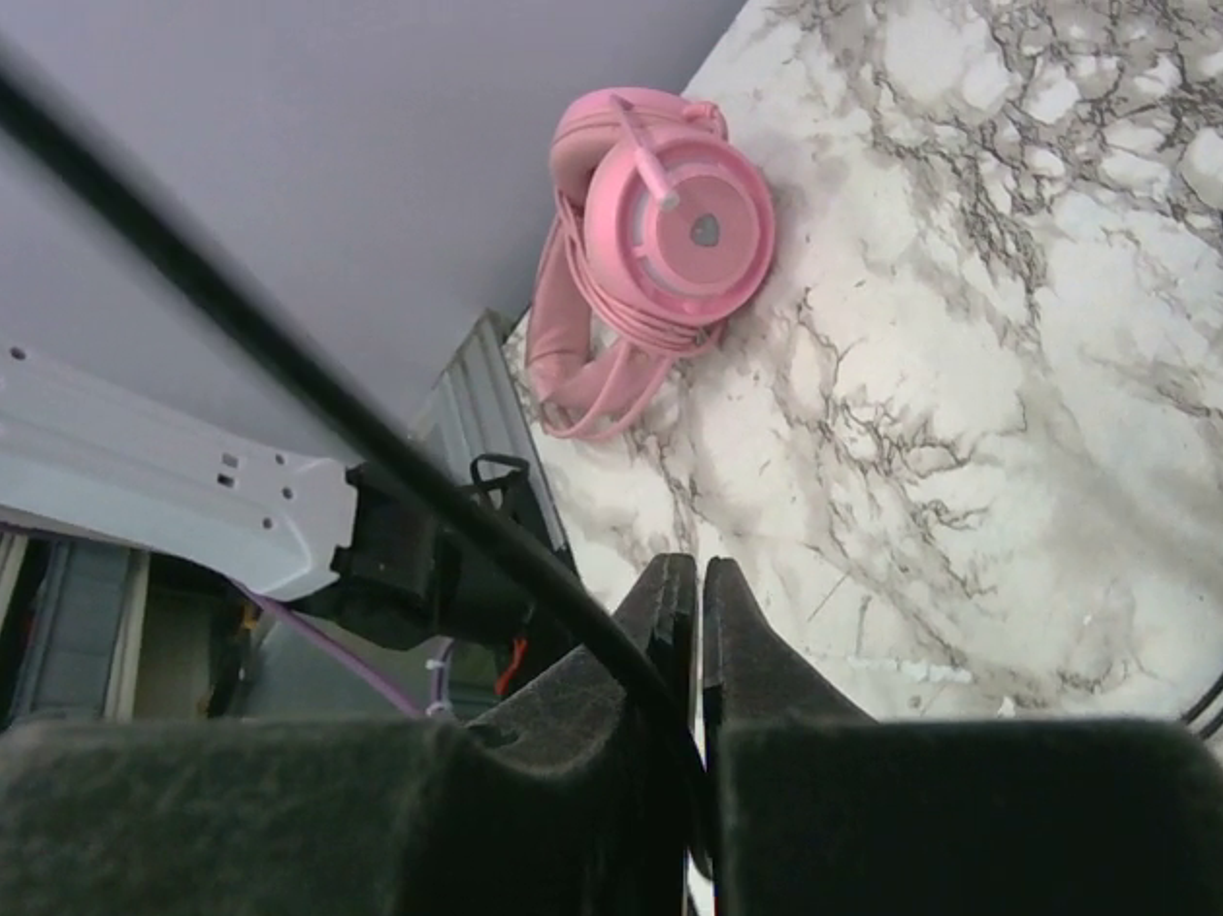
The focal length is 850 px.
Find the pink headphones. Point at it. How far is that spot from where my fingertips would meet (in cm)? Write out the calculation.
Where the fingertips would meet: at (700, 574), depth ≈ 14.9 cm
Pink headphones: at (655, 266), depth ≈ 42.8 cm
Ahead = object depth - fingertip depth = 42.8 - 14.9 = 27.9 cm
Right of the fingertips ≈ -3.3 cm
Down from the fingertips ≈ -12.0 cm
Total distance = √(ahead² + right² + down²) = √(27.9² + (-3.3)² + (-12.0)²) = 30.5 cm
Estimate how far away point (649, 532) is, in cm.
48.5
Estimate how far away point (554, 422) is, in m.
0.521
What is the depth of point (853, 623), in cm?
36.7
